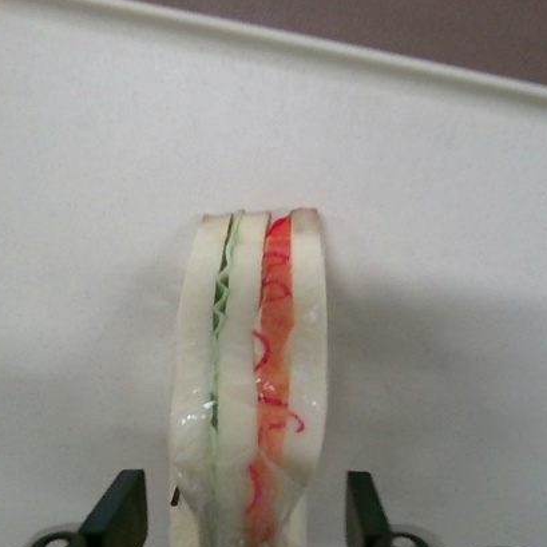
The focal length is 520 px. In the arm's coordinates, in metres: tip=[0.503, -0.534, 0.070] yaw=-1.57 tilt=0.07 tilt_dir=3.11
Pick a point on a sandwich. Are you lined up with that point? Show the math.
Sandwich: pixel (252, 425)
Spot straight below the gripper: (248, 491)
Error right in the picture ≈ 0.002 m
Error up in the picture ≈ 0.025 m
Picture right, in the arm's axes = (cos(yaw), sin(yaw)) = (cos(-1.57), sin(-1.57)) = (0.001, -1.000)
Picture up, in the arm's axes = (-sin(yaw), cos(yaw)) = (1.000, 0.001)
Move = error right * picture right + error up * picture up = 0.002 * (0.001, -1.000) + 0.025 * (1.000, 0.001) = (0.025, -0.002) m
Goal = tip + move = (0.503, -0.534) + (0.025, -0.002) = (0.528, -0.536) m
Distance to move = sqrt(0.025^2 + (-0.002)^2) = 0.025 m
Lined up (within 0.02 m)? 0.025 >= 0.02, so no
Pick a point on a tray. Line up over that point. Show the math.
Tray: pixel (16, 265)
Spot straight below the gripper: (248, 491)
Error right in the picture ≈ -0.098 m
Error up in the picture ≈ 0.065 m
Picture right, in the arm's axes = (cos(yaw), sin(yaw)) = (cos(-1.57), sin(-1.57)) = (0.001, -1.000)
Picture up, in the arm's axes = (-sin(yaw), cos(yaw)) = (1.000, 0.001)
Move = error right * picture right + error up * picture up = -0.098 * (0.001, -1.000) + 0.065 * (1.000, 0.001) = (0.065, 0.098) m
Goal = tip + move = (0.503, -0.534) + (0.065, 0.098) = (0.568, -0.436) m
Distance to move = sqrt(0.065^2 + 0.098^2) = 0.118 m
Lined up already (within 0.02 m)? 0.118 >= 0.02, so no
